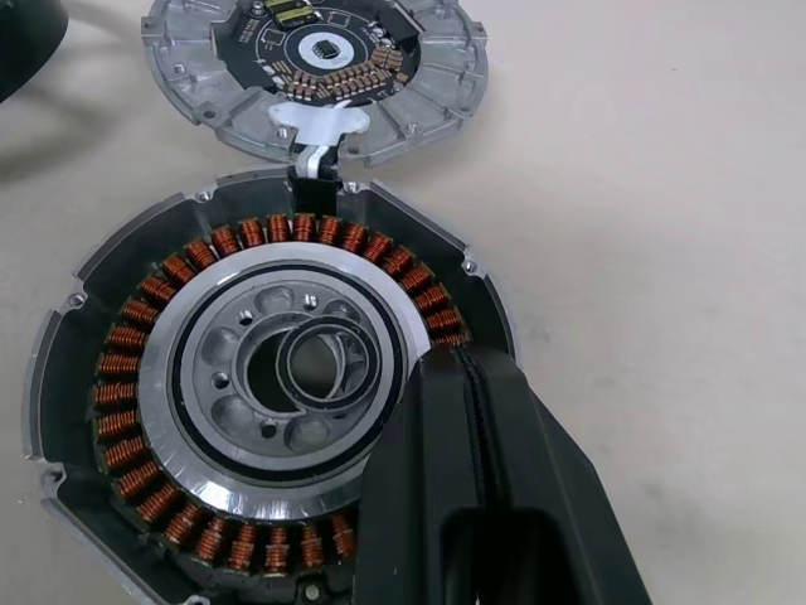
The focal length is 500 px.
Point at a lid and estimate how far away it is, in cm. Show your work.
Position in the image: (375, 78)
Edges: (160, 85), (485, 85)
Apparent size = 485 - 160 = 325 px
Physical size ≈ 8.7 cm
Distance from the camera = focal length × physical size / apparent size = 500 × 8.7 / 325 = 13.4 cm
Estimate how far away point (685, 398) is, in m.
0.129
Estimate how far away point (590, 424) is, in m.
0.124
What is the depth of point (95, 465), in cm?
9.3
